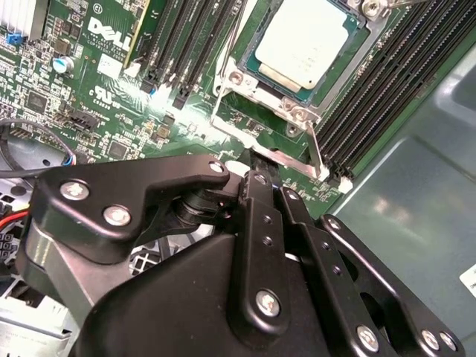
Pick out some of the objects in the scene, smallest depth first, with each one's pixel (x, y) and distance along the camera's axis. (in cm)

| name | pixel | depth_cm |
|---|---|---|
| black RAM slot | [149, 82] | 16.8 |
| black RAM slot | [148, 52] | 17.0 |
| black RAM slot | [454, 39] | 17.0 |
| black RAM slot | [169, 48] | 17.2 |
| silver cylindrical capacitor | [62, 65] | 17.2 |
| black RAM slot | [415, 63] | 17.6 |
| black RAM slot | [179, 68] | 17.8 |
| black RAM slot | [191, 77] | 18.2 |
| black RAM slot | [367, 83] | 18.3 |
| black RAM slot | [387, 86] | 18.3 |
| green motherboard | [117, 79] | 18.5 |
| black RAM slot | [336, 120] | 19.4 |

